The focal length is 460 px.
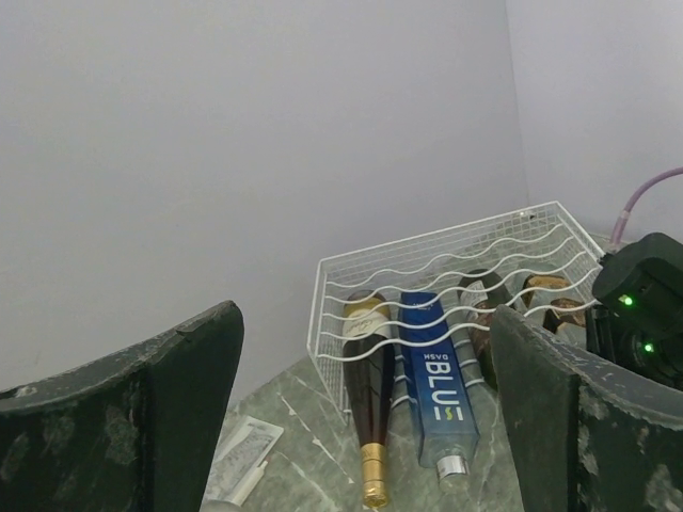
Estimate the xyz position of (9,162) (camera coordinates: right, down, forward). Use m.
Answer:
(-0.353, -0.100, 0.522)

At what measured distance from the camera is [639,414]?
6.1 cm

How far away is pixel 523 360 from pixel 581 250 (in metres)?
0.541

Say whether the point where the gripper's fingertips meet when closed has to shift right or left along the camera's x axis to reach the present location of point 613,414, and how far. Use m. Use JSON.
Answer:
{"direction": "right", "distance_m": 0.033}

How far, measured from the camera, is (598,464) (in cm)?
7.1

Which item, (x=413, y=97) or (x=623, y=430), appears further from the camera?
(x=413, y=97)

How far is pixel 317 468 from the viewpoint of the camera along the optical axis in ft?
1.883

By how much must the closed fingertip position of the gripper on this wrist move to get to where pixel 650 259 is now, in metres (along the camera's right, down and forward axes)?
(0.215, -0.016, 0.163)

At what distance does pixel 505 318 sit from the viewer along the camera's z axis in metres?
0.128

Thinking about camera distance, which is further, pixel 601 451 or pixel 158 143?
pixel 158 143

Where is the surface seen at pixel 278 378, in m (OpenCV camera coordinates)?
(-0.100, 0.195, 0.745)

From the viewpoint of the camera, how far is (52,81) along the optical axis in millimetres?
523

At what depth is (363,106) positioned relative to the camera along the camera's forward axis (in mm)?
710

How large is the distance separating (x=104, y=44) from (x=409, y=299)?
1.627ft

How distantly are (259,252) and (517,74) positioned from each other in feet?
1.911

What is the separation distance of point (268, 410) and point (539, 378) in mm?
642

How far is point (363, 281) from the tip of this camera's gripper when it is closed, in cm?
56.0

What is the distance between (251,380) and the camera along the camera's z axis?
73.5 centimetres

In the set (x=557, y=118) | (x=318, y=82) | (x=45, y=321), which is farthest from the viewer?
(x=557, y=118)

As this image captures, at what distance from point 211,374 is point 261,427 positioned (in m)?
0.577

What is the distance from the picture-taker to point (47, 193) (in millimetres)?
545

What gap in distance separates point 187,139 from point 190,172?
0.041 metres

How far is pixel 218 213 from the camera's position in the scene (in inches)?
25.38

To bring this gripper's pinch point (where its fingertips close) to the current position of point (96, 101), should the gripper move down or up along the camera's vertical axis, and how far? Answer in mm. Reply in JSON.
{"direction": "up", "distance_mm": 193}

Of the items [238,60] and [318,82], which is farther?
[318,82]

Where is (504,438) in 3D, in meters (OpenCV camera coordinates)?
(0.191, 0.215, 0.521)

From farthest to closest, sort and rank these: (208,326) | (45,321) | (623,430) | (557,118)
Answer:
(557,118) → (45,321) → (208,326) → (623,430)
